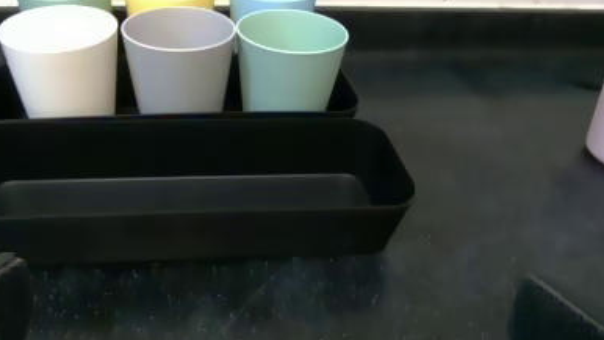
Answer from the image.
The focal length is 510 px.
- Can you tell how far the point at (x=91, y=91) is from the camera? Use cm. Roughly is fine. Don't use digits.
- thirty-two centimetres
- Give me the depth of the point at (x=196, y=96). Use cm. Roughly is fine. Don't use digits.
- thirty-three centimetres
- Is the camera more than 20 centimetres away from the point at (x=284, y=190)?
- yep
